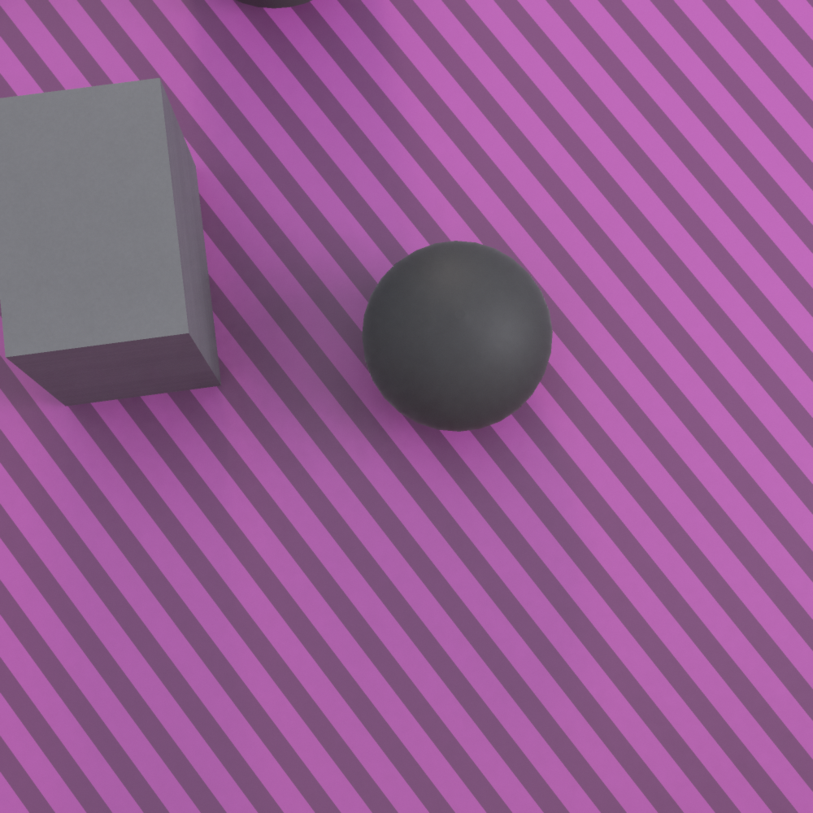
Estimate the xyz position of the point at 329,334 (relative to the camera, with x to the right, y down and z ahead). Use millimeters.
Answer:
(-18, -17, 374)

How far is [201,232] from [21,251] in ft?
0.202

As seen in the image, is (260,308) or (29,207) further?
(260,308)

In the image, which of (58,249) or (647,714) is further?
(647,714)

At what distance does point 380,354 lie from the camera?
34.1 cm

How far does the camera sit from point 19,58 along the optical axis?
0.387 metres

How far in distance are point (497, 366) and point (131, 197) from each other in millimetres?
84

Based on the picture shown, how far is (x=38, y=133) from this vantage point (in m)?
0.324

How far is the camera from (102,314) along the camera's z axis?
1.041 ft

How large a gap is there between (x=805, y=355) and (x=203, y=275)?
144 millimetres

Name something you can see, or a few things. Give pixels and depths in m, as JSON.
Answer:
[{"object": "ball", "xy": [457, 336], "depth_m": 0.331}]

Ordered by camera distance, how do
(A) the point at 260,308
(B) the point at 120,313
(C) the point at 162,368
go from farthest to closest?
(A) the point at 260,308 → (C) the point at 162,368 → (B) the point at 120,313

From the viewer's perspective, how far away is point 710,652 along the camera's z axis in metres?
0.361

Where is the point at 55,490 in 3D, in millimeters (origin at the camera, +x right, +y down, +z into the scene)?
(-83, 20, 368)

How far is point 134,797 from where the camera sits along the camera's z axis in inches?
14.00

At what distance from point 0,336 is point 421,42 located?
126 mm

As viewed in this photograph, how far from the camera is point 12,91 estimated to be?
0.385 metres

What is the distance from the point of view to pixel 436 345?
332mm
